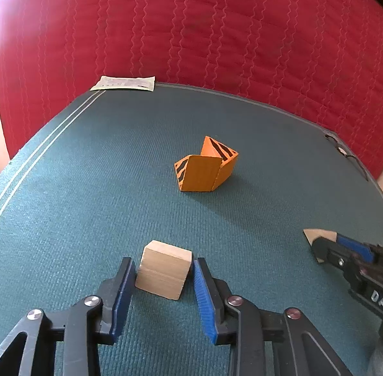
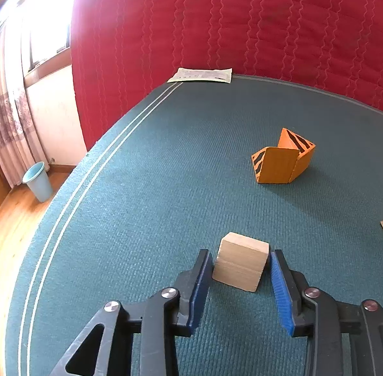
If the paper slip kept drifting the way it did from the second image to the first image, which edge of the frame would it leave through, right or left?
Left.
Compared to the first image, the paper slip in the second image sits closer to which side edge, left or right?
Right.
